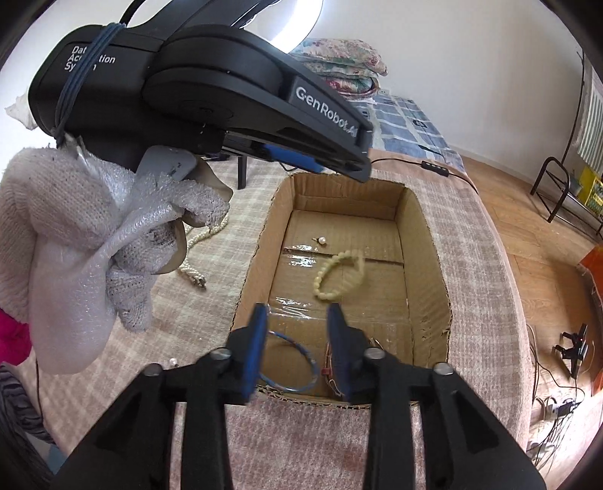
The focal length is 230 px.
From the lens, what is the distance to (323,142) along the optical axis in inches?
3.02

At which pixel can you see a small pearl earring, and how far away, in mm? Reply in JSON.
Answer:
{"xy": [321, 240], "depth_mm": 285}

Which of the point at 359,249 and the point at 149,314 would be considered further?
the point at 359,249

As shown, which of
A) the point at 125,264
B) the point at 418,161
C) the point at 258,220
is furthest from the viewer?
the point at 418,161

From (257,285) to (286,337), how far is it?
0.187 ft

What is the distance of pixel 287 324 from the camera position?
21.8 centimetres

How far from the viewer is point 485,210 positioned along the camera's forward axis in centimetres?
35.5

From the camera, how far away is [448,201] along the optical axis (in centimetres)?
36.2

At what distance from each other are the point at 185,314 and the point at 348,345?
210 mm

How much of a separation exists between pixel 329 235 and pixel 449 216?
221mm

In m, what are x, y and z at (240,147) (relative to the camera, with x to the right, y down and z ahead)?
(-0.040, -0.065, 0.142)

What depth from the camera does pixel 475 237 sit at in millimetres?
295

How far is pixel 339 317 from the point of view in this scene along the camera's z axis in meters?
0.104

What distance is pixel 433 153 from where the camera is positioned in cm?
54.0

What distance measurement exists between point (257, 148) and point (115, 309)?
0.128 m

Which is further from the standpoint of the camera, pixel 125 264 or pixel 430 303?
pixel 430 303

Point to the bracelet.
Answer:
(339, 277)

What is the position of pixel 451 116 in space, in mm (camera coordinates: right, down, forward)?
(1009, -868, 1146)

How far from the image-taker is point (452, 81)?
96.2cm
